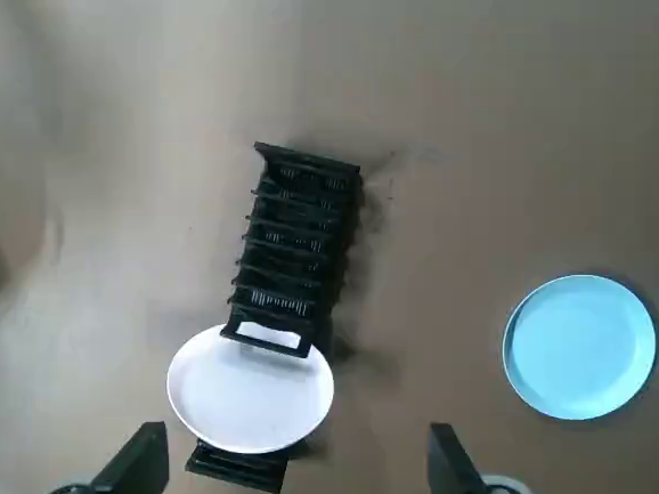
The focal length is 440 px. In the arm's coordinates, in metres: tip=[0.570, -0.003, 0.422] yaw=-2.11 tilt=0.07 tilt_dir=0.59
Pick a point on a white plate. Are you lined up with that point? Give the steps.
White plate: pixel (246, 398)
Spot straight below the gripper: (339, 286)
Error right in the image ≈ -0.102 m
Error up in the image ≈ -0.114 m
Image right, in the arm's axes = (cos(yaw), sin(yaw)) = (cos(-2.11), sin(-2.11)) = (-0.513, -0.858)
Image up, in the arm's axes = (-sin(yaw), cos(yaw)) = (0.858, -0.513)
Move = error right * image right + error up * image up = -0.102 * (-0.513, -0.858) + (-0.114) * (0.858, -0.513) = (-0.045, 0.146) m
Target = tip + move = (0.570, -0.003) + (-0.045, 0.146) = (0.525, 0.143) m
Distance to move = sqrt((-0.045)^2 + 0.146^2) = 0.153 m
Lined up (within 0.02 m)? 0.153 >= 0.02, so no
